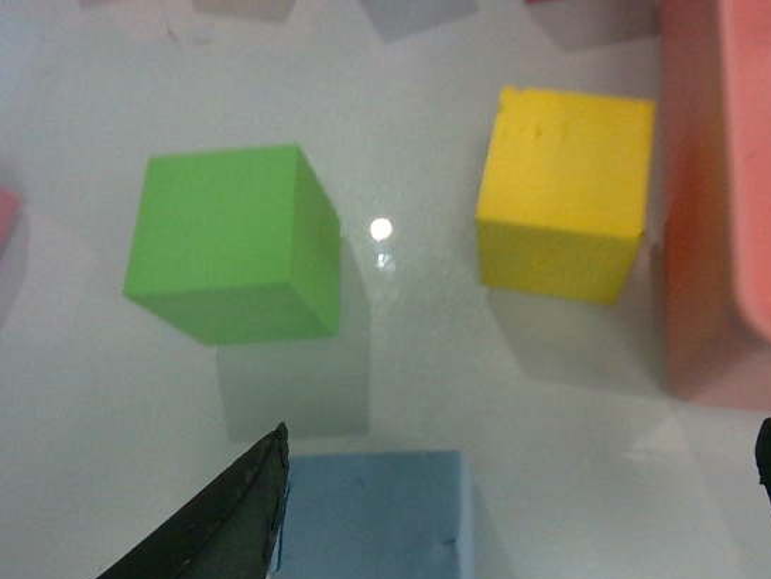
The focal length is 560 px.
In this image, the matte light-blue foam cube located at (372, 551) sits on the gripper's left.
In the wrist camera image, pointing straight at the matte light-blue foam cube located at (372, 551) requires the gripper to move down.
